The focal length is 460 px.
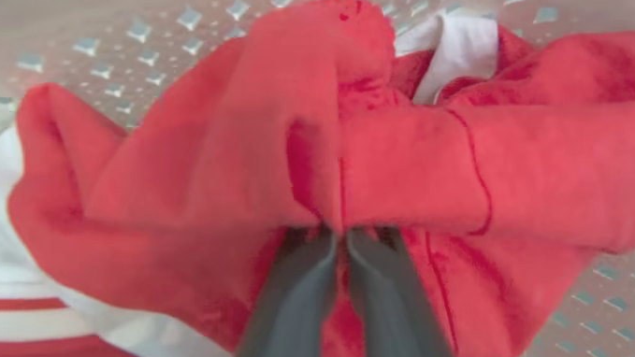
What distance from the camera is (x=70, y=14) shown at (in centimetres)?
10.7

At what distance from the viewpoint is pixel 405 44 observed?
159 mm

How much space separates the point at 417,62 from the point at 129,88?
0.316 ft

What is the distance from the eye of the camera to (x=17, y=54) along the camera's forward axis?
0.114 m

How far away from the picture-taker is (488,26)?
0.147m

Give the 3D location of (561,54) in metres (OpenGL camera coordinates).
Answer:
(0.066, 0.033, -0.116)

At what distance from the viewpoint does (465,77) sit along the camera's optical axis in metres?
0.152

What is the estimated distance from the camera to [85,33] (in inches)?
4.56

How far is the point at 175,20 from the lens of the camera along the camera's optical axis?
12.4 centimetres

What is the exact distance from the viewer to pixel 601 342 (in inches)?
6.90

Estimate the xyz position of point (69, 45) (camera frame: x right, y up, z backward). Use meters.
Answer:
(-0.063, 0.034, -0.118)
